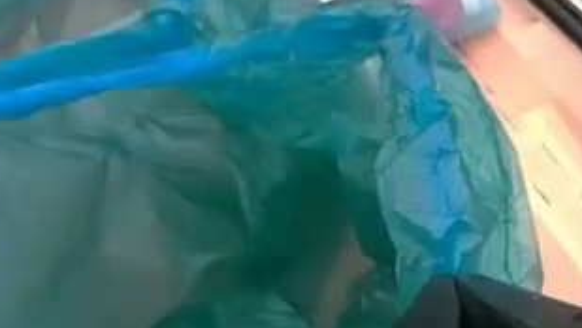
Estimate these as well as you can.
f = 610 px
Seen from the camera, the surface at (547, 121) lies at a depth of 21.0 inches.
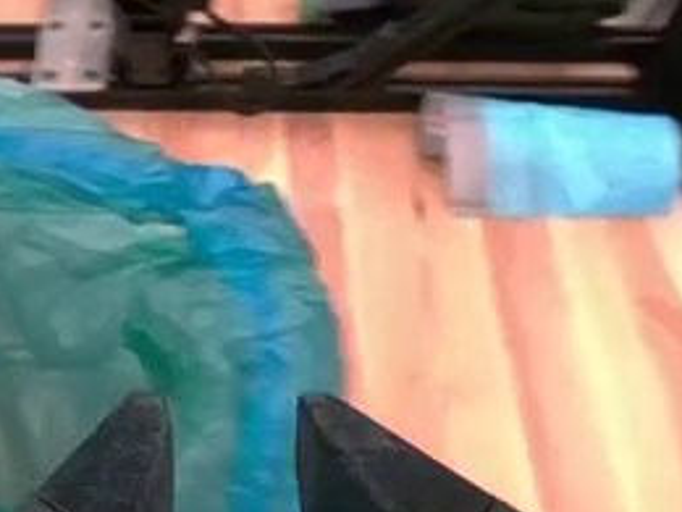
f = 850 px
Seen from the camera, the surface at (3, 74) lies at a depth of 23.6 inches.
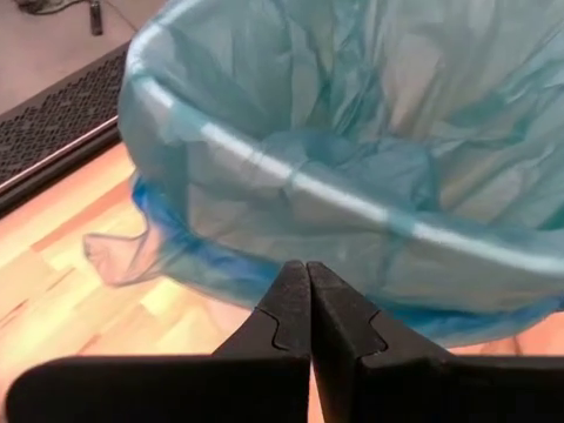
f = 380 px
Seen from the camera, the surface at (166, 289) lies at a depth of 15.2 inches.
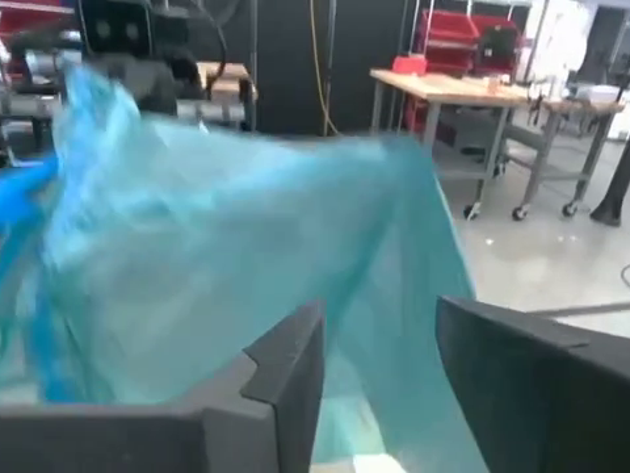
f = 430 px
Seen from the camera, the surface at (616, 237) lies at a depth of 129.8 inches.
